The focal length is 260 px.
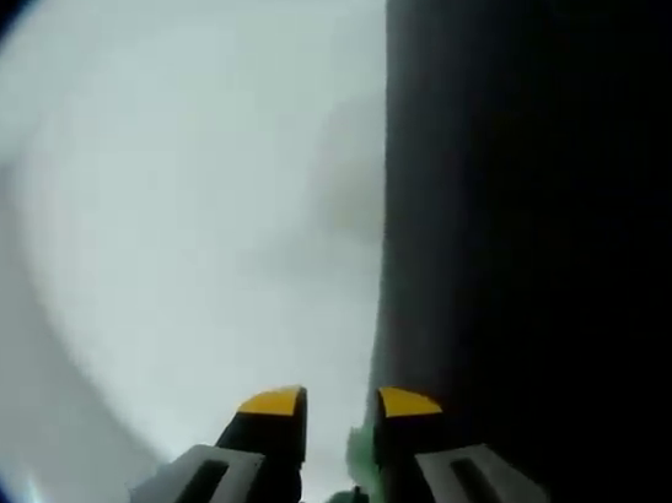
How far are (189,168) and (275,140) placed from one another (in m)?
0.181

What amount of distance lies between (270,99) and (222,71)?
0.389 feet

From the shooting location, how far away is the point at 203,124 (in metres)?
0.394

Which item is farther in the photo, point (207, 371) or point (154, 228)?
point (207, 371)

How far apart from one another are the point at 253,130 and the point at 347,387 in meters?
0.640

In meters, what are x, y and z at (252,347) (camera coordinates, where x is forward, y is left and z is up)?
(0.583, 0.207, -0.235)

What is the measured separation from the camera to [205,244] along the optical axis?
0.485 metres

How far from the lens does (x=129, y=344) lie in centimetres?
62.8

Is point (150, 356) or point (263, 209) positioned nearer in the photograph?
point (263, 209)

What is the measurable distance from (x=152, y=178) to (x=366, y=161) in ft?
1.424

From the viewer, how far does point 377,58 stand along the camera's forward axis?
13.54 inches

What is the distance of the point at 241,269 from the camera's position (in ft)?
1.649

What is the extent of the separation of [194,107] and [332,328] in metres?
0.538

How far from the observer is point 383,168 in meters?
0.420

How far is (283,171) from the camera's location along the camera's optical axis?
16.87 inches

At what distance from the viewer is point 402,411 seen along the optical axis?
8.1cm

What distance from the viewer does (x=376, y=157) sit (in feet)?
1.356

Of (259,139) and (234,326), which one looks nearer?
(259,139)

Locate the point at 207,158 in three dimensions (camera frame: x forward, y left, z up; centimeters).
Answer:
(41.9, 23.9, 17.7)

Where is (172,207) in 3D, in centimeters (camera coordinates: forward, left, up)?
(45.6, 33.7, 9.6)

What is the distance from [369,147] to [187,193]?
354 mm
